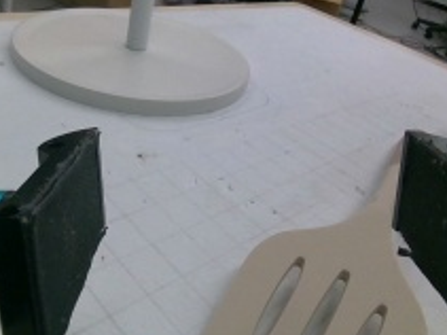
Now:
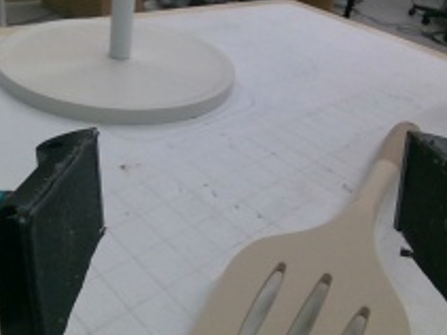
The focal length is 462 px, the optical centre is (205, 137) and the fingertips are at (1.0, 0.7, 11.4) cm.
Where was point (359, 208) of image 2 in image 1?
[375, 210]
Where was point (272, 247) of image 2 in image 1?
[288, 242]
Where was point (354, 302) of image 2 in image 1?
[372, 298]
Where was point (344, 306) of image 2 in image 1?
[362, 302]
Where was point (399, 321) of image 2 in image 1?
[415, 320]
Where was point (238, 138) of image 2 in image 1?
[252, 135]
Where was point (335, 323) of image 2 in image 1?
[353, 318]
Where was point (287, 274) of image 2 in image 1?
[305, 269]
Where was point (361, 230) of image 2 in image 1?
[376, 230]
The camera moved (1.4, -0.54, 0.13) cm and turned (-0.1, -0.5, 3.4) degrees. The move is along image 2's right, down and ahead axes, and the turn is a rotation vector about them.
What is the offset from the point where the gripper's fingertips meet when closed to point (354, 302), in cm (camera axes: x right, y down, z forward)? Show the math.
Match in image 1: (372, 298)
Lens distortion: small
Corrected for the turn = (372, 298) rotated by (0.1, 0.5, -3.4) degrees = (386, 287)
Shift in x = 386 - 354 = 32 px
Pixels from centre = 386 - 205 = 181 px
Depth = (focal length * move right - pixels from centre * move ahead) / shift = (462 * 1.4 - 181 * 0.13) / 32 = (646.8 - 23.53) / 32 = 623.27 / 32 = 19.5 cm
Right of the camera = (x - centre x) * depth / focal length = (354 - 205) * 19.5 / 462 = 6.3 cm
Down from the camera = (y - centre y) * depth / focal length = (302 - 137) * 19.5 / 462 = 7.0 cm
Offset = (right, down, depth) - fingertips = (6.3, 7.0, 19.5) - (1.0, 0.7, 11.4) = (5.3, 6.3, 8.1) cm
Is that point where the fingertips would close? no
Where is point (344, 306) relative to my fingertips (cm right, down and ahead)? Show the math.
Match in image 1: (362, 302)
Lens distortion: small
Corrected for the turn = (362, 302) rotated by (0.1, 0.5, -3.4) degrees = (376, 292)
Shift in x = 376 - 344 = 32 px
Pixels from centre = 376 - 205 = 171 px
Depth = (focal length * move right - pixels from centre * move ahead) / shift = (462 * 1.4 - 171 * 0.13) / 32 = (646.8 - 22.23) / 32 = 624.57 / 32 = 19.5 cm
Right of the camera = (x - centre x) * depth / focal length = (344 - 205) * 19.5 / 462 = 5.9 cm
Down from the camera = (y - centre y) * depth / focal length = (306 - 137) * 19.5 / 462 = 7.1 cm
Offset = (right, down, depth) - fingertips = (5.9, 7.1, 19.5) - (1.0, 0.7, 11.4) = (4.9, 6.4, 8.1) cm
Is that point where the fingertips would close? no
